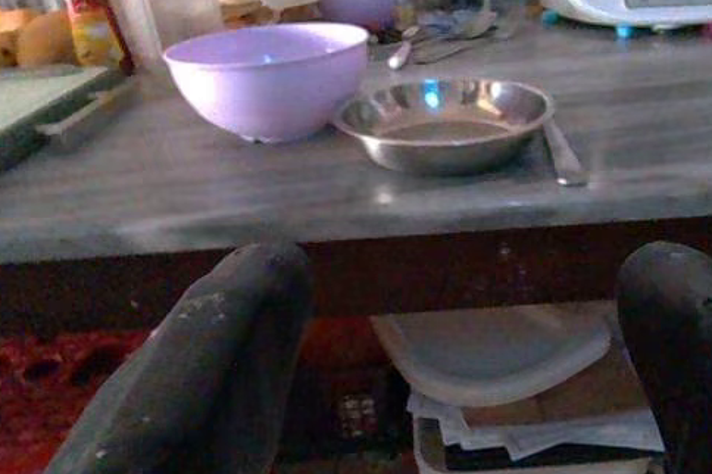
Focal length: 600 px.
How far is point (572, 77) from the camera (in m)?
0.559
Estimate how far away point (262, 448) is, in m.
0.078
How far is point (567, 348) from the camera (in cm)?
80.7
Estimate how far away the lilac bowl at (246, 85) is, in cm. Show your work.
Real span ≈ 12.1 cm
Opposite edges: (182, 92), (362, 75)
Apparent span = √((362 - 182)² + (92 - 75)²) = 181 px
Distance from the camera = focal length × real span / apparent span = 600 × 12.1 / 181 = 40.1 cm
